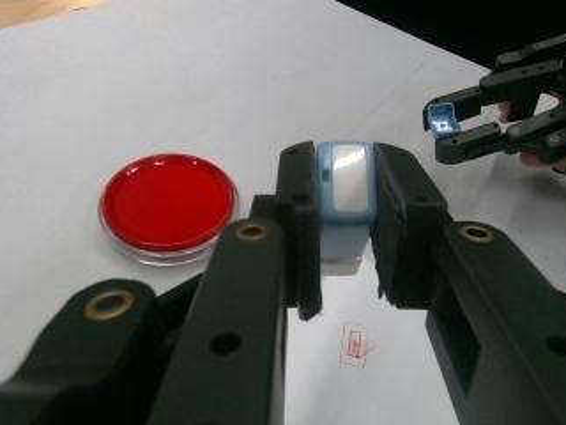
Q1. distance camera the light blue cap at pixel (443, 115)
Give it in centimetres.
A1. 24.6 cm

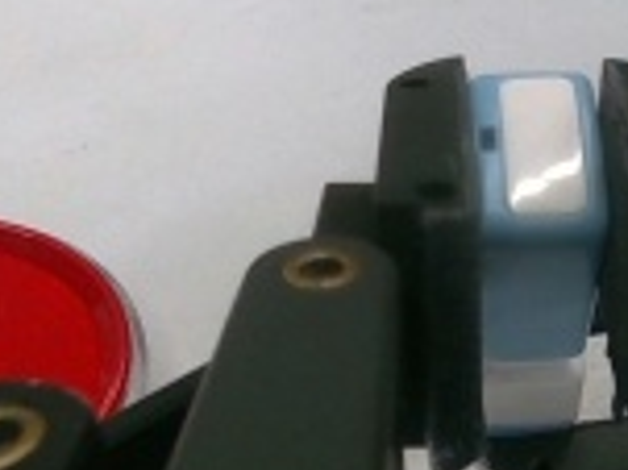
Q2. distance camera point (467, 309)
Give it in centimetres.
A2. 8.8 cm

